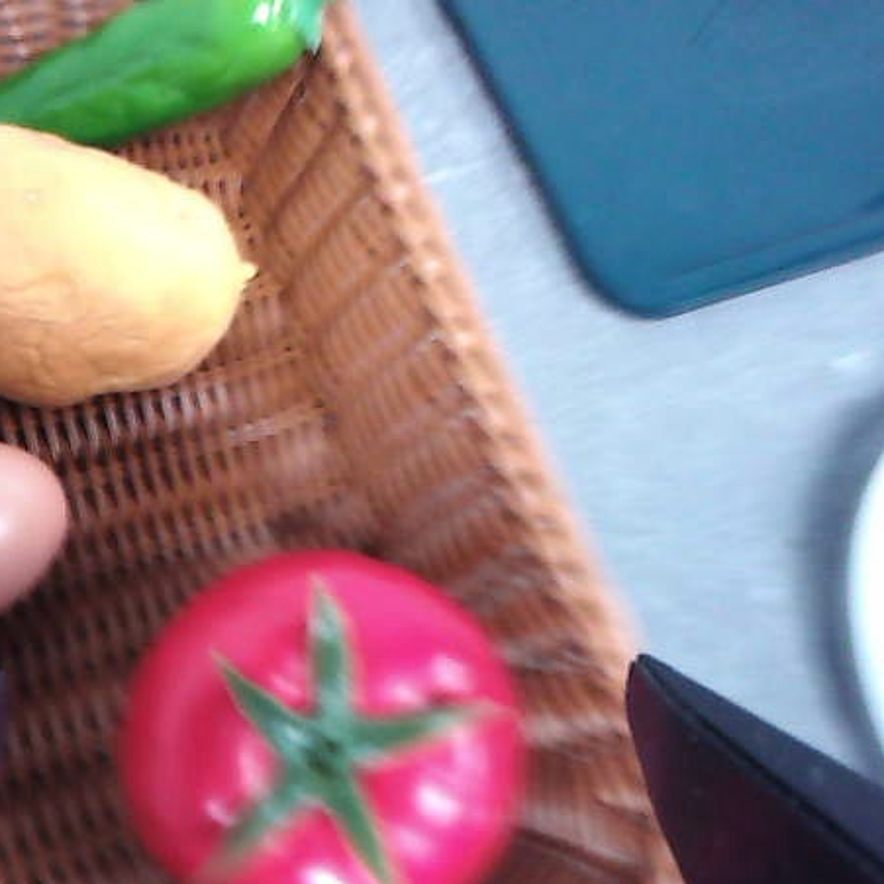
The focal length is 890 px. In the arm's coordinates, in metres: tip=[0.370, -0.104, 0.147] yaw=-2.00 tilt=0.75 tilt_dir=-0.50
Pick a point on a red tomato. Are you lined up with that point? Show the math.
Red tomato: at (324, 749)
Spot straight below the gripper: (311, 724)
Gap right in the image ≈ 0.003 m
Gap up in the image ≈ -0.004 m
Image right, in the arm's axes = (cos(yaw), sin(yaw)) = (cos(-2.00), sin(-2.00)) = (-0.416, -0.909)
Image up, in the arm's axes = (-sin(yaw), cos(yaw)) = (0.909, -0.416)
Move = gap right * image right + gap up * image up = 0.003 * (-0.416, -0.909) + (-0.004) * (0.909, -0.416) = (-0.005, -0.001) m
New position = tip + move = (0.370, -0.104) + (-0.005, -0.001) = (0.365, -0.105) m
Length of the move = sqrt((-0.005)^2 + (-0.001)^2) = 0.005 m
Lined up (within 0.02 m)? 0.005 < 0.02, so yes
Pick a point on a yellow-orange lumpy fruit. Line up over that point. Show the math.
Yellow-orange lumpy fruit: at (38, 261)
Spot straight below the gripper: (311, 724)
Gap right in the image ≈ -0.061 m
Gap up in the image ≈ 0.102 m
Image right, in the arm's axes = (cos(yaw), sin(yaw)) = (cos(-2.00), sin(-2.00)) = (-0.416, -0.909)
Image up, in the arm's axes = (-sin(yaw), cos(yaw)) = (0.909, -0.416)
Move = gap right * image right + gap up * image up = -0.061 * (-0.416, -0.909) + 0.102 * (0.909, -0.416) = (0.118, 0.013) m
New position = tip + move = (0.370, -0.104) + (0.118, 0.013) = (0.488, -0.091) m
Length of the move = sqrt(0.118^2 + 0.013^2) = 0.119 m
Lined up already (within 0.02 m)? 0.119 >= 0.02, so no
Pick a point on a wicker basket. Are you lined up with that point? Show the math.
Wicker basket: at (422, 375)
Spot straight below the gripper: (311, 724)
Gap right in the image ≈ 0.029 m
Gap up in the image ≈ 0.087 m
Image right, in the arm's axes = (cos(yaw), sin(yaw)) = (cos(-2.00), sin(-2.00)) = (-0.416, -0.909)
Image up, in the arm's axes = (-sin(yaw), cos(yaw)) = (0.909, -0.416)
Move = gap right * image right + gap up * image up = 0.029 * (-0.416, -0.909) + 0.087 * (0.909, -0.416) = (0.067, -0.063) m
New position = tip + move = (0.370, -0.104) + (0.067, -0.063) = (0.437, -0.167) m
Length of the move = sqrt(0.067^2 + (-0.063)^2) = 0.092 m
Lined up (within 0.02 m)? 0.092 >= 0.02, so no
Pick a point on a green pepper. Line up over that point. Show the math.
Green pepper: at (100, 83)
Spot straight below the gripper: (311, 724)
Gap right in the image ≈ -0.055 m
Gap up in the image ≈ 0.168 m
Image right, in the arm's axes = (cos(yaw), sin(yaw)) = (cos(-2.00), sin(-2.00)) = (-0.416, -0.909)
Image up, in the arm's axes = (-sin(yaw), cos(yaw)) = (0.909, -0.416)
Move = gap right * image right + gap up * image up = -0.055 * (-0.416, -0.909) + 0.168 * (0.909, -0.416) = (0.176, -0.020) m
New position = tip + move = (0.370, -0.104) + (0.176, -0.020) = (0.546, -0.124) m
Length of the move = sqrt(0.176^2 + (-0.020)^2) = 0.177 m
Lined up already (within 0.02 m)? 0.177 >= 0.02, so no
